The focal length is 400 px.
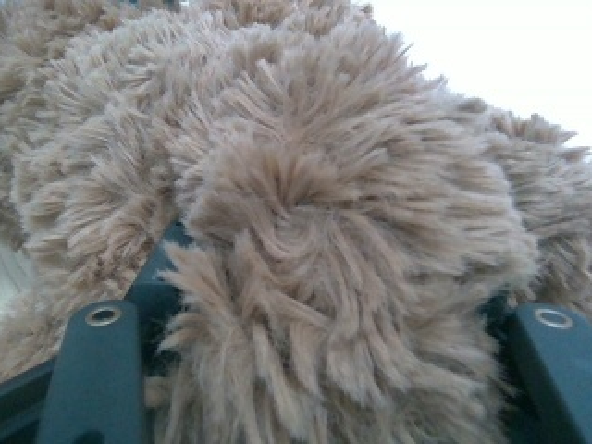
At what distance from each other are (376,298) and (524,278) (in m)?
0.03

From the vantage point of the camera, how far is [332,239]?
0.07 m

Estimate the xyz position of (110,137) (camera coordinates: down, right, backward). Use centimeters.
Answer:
(-2.0, -4.5, -9.4)

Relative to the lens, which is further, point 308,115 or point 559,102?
point 559,102

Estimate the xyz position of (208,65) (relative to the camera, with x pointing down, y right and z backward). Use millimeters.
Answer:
(-37, -21, -94)

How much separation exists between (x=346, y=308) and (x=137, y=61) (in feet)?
0.27

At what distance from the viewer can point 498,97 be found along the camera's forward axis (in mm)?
287

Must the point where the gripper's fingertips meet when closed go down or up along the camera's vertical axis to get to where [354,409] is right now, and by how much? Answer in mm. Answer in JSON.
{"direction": "down", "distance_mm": 22}

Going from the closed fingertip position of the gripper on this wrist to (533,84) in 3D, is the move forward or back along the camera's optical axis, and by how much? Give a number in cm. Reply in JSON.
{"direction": "forward", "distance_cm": 18.6}

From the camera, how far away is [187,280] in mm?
70

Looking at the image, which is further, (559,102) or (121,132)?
(559,102)

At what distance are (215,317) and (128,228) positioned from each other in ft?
0.11

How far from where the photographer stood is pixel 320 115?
81 mm

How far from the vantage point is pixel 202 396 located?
0.213 feet

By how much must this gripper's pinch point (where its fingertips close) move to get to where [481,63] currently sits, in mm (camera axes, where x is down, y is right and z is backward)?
(-129, 143, -208)

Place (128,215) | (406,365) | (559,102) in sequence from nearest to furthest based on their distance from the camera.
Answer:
(406,365)
(128,215)
(559,102)

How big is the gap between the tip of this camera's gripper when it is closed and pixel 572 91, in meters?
0.28

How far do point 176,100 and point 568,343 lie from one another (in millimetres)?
88

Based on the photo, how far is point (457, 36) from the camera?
357 mm

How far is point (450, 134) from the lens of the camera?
79 mm

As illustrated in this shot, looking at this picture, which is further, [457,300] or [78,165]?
[78,165]

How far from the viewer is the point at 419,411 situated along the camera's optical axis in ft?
0.20

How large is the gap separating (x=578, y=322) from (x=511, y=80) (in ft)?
0.93

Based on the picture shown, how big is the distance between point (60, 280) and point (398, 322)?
0.239 feet

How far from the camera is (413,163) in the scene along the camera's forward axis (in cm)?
7.6

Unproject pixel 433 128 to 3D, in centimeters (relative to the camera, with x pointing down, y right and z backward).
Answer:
(-1.8, 2.6, -7.9)

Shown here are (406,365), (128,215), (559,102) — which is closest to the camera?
(406,365)
